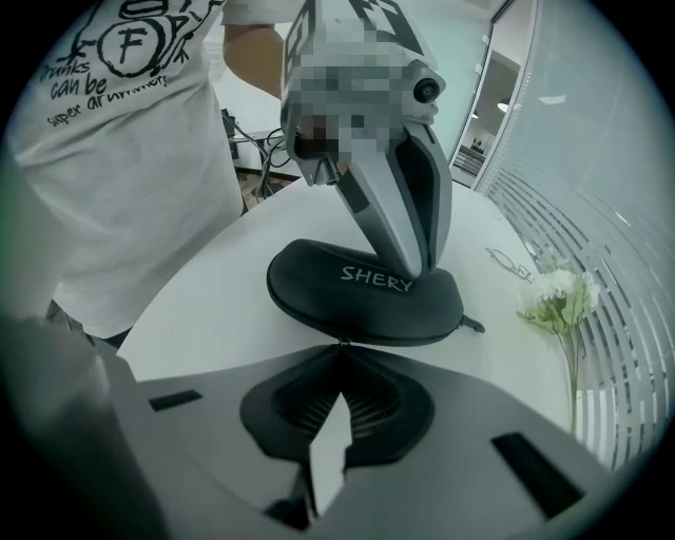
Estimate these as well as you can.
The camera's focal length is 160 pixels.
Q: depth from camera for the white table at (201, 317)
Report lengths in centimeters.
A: 11.6 centimeters
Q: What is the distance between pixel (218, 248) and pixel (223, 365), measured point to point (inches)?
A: 5.2 inches
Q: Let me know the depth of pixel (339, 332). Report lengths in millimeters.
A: 89 millimeters
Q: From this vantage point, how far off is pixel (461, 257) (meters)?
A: 0.207 meters
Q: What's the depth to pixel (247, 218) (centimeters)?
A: 20.0 centimeters
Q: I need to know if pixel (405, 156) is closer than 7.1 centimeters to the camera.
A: nope
